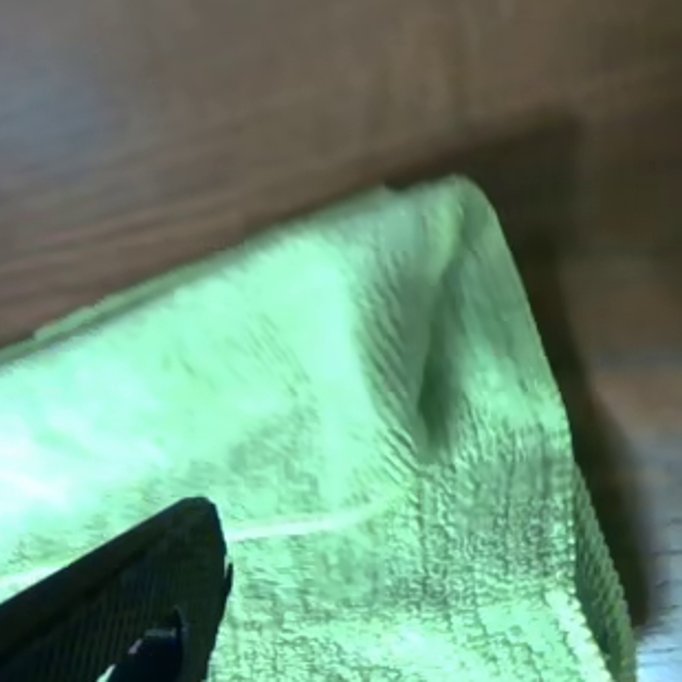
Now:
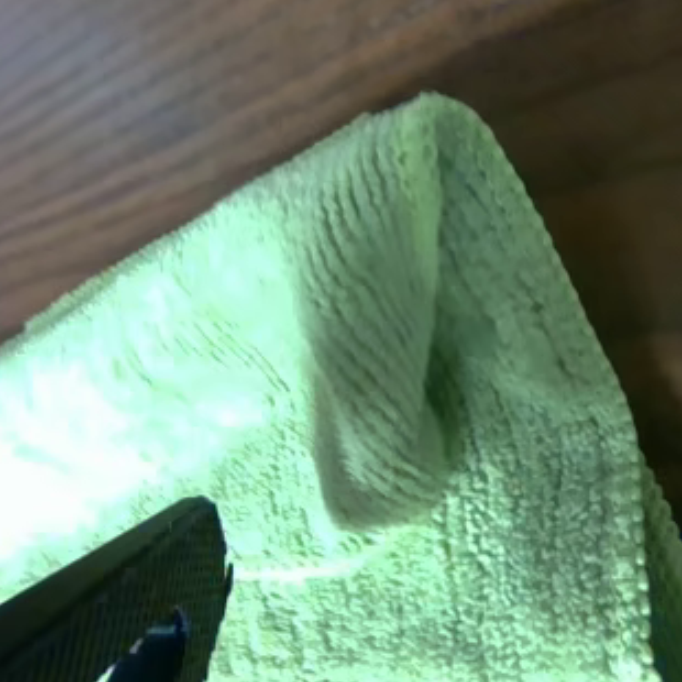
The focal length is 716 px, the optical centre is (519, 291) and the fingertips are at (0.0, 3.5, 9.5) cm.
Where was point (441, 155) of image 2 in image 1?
[462, 220]
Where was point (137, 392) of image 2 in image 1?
[179, 382]
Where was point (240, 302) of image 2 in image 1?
[290, 310]
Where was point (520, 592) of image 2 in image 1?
[479, 549]
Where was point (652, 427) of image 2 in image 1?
[580, 437]
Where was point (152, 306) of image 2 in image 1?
[210, 310]
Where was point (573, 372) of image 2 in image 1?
[529, 390]
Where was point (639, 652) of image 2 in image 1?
[566, 585]
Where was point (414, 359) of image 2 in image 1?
[416, 371]
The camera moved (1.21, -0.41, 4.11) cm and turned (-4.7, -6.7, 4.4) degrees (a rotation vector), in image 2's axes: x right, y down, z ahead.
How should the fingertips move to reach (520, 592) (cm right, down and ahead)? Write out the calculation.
In image 1: (479, 549)
Lens distortion: small
With the camera's turn undone = (479, 549) rotated by (4.7, 6.7, -4.4) degrees = (580, 484)
Parallax in y = 484 − 592 = -108 px
Pixels from centre = 484 − 291 = 193 px
Depth = (focal length × move down − pixels from centre × move ahead) / parallax = (716 × (-0.41) − 193 × 4.11) / (-108) = (-293.56 − 793.23) / (-108) = -1086.79 / (-108) = 10.1 cm
Right of the camera = (x − centre x) × depth / focal length = (520 − 519) × 10.1 / 716 = 0.0 cm
Down from the camera = (y − centre y) × depth / focal length = (592 − 291) × 10.1 / 716 = 4.2 cm
Offset = (right, down, depth) − fingertips = (0.0, 4.2, 10.1) − (0.0, 3.5, 9.5) = (0.0, 0.7, 0.6) cm
Between the fingers? yes
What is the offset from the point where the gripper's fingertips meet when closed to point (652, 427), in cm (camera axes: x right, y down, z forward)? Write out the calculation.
In image 1: (580, 437)
Lens distortion: small
With the camera's turn undone = (580, 437) rotated by (4.7, 6.7, -4.4) degrees = (673, 370)
Parallax in y = 370 − 427 = -57 px
Pixels from centre = 370 − 291 = 79 px
Depth = (focal length × move down − pixels from centre × move ahead) / parallax = (716 × (-0.41) − 79 × 4.11) / (-57) = (-293.56 − 324.69) / (-57) = -618.25 / (-57) = 10.8 cm
Right of the camera = (x − centre x) × depth / focal length = (652 − 519) × 10.8 / 716 = 2.0 cm
Down from the camera = (y − centre y) × depth / focal length = (427 − 291) × 10.8 / 716 = 2.1 cm
Offset = (right, down, depth) − fingertips = (2.0, 2.1, 10.8) − (0.0, 3.5, 9.5) = (2.0, -1.4, 1.3) cm
Between the fingers? no
